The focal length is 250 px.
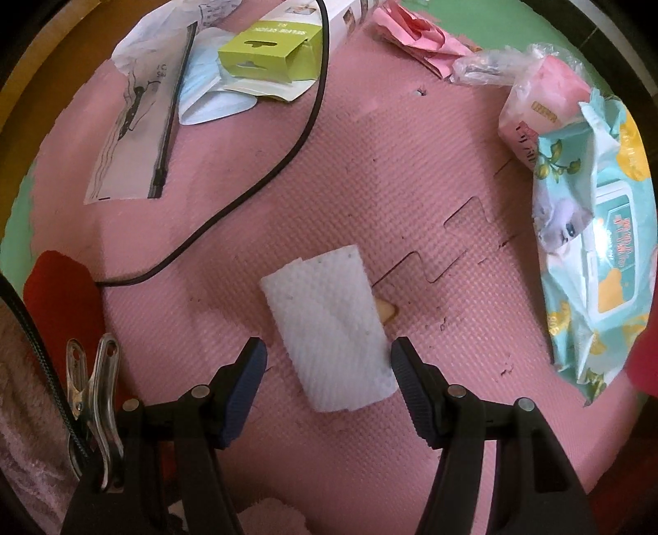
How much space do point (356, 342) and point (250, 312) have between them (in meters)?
0.06

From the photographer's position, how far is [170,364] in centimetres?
13.2

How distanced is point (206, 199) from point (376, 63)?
6.27 inches

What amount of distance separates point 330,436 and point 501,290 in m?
0.13

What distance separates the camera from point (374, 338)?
115mm

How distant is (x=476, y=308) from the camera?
12.9cm

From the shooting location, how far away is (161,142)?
0.14 meters

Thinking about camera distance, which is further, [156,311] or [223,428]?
[156,311]

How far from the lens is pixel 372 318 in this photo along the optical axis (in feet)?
0.38

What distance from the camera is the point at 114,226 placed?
0.14m

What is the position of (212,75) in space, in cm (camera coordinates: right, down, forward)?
(-7.8, -13.4, 11.5)

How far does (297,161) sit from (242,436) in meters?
0.17

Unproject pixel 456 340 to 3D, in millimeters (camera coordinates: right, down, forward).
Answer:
(72, 36, 128)

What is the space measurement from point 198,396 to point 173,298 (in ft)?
0.29

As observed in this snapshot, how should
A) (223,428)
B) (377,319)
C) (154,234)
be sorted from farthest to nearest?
(154,234)
(377,319)
(223,428)

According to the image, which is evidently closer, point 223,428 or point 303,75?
point 223,428

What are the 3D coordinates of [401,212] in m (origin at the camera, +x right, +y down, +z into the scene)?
(0.040, -0.036, 0.133)

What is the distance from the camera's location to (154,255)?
136 mm

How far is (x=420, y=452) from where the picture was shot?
12.5cm

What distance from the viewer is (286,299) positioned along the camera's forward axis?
11.7cm

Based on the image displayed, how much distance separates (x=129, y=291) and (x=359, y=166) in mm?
173

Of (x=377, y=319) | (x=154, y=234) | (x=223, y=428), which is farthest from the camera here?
(x=154, y=234)

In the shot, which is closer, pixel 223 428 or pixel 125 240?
pixel 223 428
